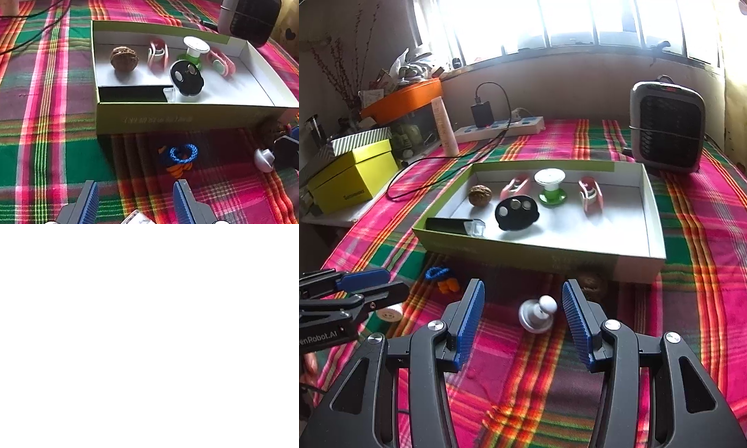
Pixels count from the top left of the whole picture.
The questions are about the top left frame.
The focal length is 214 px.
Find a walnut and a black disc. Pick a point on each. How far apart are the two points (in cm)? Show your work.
Walnut: pixel (124, 58), depth ≈ 21.1 cm
Black disc: pixel (186, 78), depth ≈ 21.2 cm
Gap across the image ≈ 6.7 cm
Depth gap = 21.2 - 21.1 = 0.1 cm
Distance = √(gap across the image² + depth gap²) = √(6.7² + 0.1²) = 6.7 cm
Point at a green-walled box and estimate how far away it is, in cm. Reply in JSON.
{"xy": [188, 117], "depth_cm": 17.4}
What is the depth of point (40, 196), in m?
0.134
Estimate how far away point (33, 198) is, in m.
0.132
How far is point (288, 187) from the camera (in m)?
0.173
